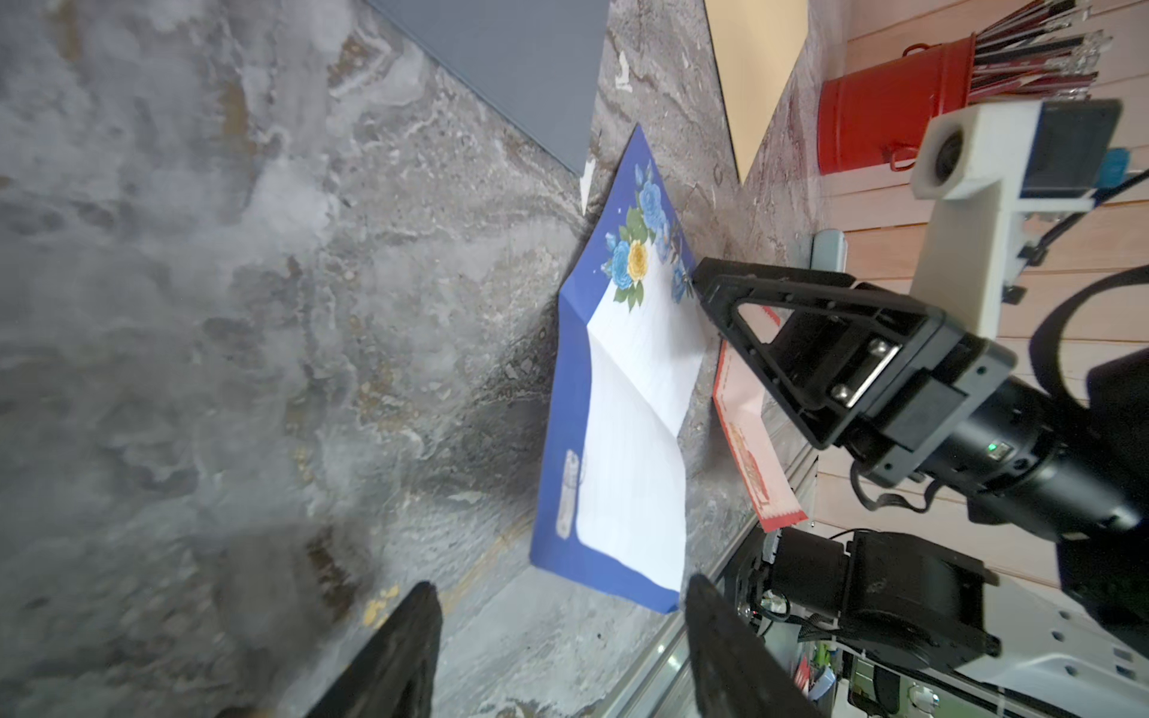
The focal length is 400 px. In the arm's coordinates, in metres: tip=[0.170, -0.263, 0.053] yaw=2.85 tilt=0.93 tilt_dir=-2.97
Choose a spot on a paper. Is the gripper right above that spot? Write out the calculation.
Paper: pixel (632, 320)
Spot straight below the gripper: (464, 539)
Error right in the picture ≈ 0.087 m
Error up in the picture ≈ 0.061 m
Picture right, in the arm's axes = (cos(yaw), sin(yaw)) = (cos(2.85), sin(2.85)) = (-0.958, 0.287)
Picture up, in the arm's axes = (-sin(yaw), cos(yaw)) = (-0.287, -0.958)
Move = error right × picture right + error up × picture up = 0.087 × (-0.958, 0.287) + 0.061 × (-0.287, -0.958) = (-0.101, -0.033) m
New position = tip + move = (0.170, -0.263) + (-0.101, -0.033) = (0.069, -0.296) m
Distance to move = √((-0.101)² + (-0.033)²) = 0.106 m
Lined up (within 0.02 m)? 0.106 ≥ 0.02, so no
